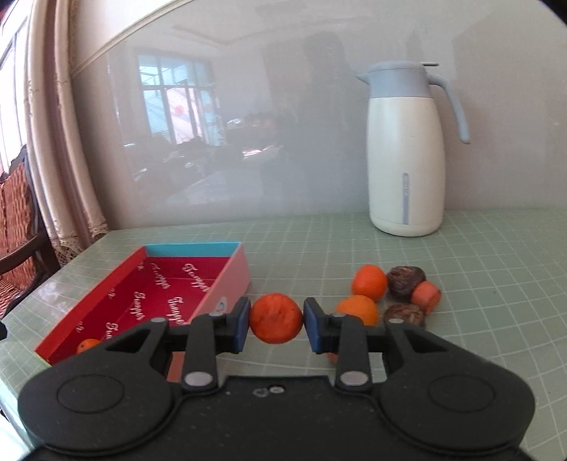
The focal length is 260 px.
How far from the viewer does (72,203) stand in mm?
608

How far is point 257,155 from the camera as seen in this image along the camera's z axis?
51.2 cm

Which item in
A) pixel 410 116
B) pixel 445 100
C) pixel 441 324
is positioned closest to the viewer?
pixel 441 324

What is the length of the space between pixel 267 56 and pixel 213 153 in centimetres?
23.5

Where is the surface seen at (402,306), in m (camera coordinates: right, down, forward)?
(0.116, 0.061, 0.221)

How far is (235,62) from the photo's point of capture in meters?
0.43

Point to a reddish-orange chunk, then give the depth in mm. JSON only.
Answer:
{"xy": [426, 296], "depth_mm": 221}

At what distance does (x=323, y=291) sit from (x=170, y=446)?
27.8 cm

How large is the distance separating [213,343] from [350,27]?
52.2 cm

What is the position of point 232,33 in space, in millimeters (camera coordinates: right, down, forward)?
(-90, -416, 405)

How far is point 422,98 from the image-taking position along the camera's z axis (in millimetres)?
288

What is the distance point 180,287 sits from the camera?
0.35 meters

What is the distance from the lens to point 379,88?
31.3cm

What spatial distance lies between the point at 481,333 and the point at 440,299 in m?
0.07

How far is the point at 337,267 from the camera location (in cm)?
34.3

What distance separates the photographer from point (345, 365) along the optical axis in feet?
0.20

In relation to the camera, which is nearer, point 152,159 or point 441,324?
point 441,324

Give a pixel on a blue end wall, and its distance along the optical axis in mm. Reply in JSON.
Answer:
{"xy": [193, 250], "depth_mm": 346}

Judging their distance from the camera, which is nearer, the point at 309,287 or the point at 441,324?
the point at 441,324
